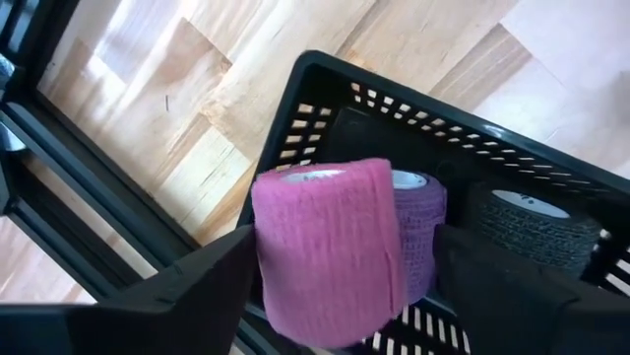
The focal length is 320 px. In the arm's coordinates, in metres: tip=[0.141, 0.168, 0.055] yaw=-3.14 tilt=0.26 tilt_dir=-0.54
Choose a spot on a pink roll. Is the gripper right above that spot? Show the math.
Pink roll: pixel (330, 248)
Where the gripper would land: (347, 236)
Gap right in the picture ≈ -0.003 m
Gap up in the picture ≈ 0.003 m
Picture right, in the arm's axes = (cos(yaw), sin(yaw)) = (cos(-3.14), sin(-3.14)) = (-1.000, -0.002)
Picture up, in the arm's axes = (-sin(yaw), cos(yaw)) = (0.002, -1.000)
Move = gap right · picture right + gap up · picture up = -0.003 · (-1.000, -0.002) + 0.003 · (0.002, -1.000) = (0.003, -0.003) m
Goal = tip + move = (0.141, 0.168) + (0.003, -0.003) = (0.144, 0.165) m
Distance to move = √(0.003² + (-0.003)²) = 0.004 m
Lined up (within 0.02 m)? 0.004 < 0.02, so yes
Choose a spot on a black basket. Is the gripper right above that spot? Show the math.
Black basket: pixel (325, 118)
Where the gripper would land: (347, 236)
Gap right in the picture ≈ -0.020 m
Gap up in the picture ≈ 0.038 m
Picture right, in the arm's axes = (cos(yaw), sin(yaw)) = (cos(-3.14), sin(-3.14)) = (-1.000, -0.002)
Picture up, in the arm's axes = (-sin(yaw), cos(yaw)) = (0.002, -1.000)
Move = gap right · picture right + gap up · picture up = -0.020 · (-1.000, -0.002) + 0.038 · (0.002, -1.000) = (0.020, -0.038) m
Goal = tip + move = (0.141, 0.168) + (0.020, -0.038) = (0.161, 0.130) m
Distance to move = √(0.020² + (-0.038)²) = 0.043 m
Lined up (within 0.02 m)? 0.043 ≥ 0.02, so no
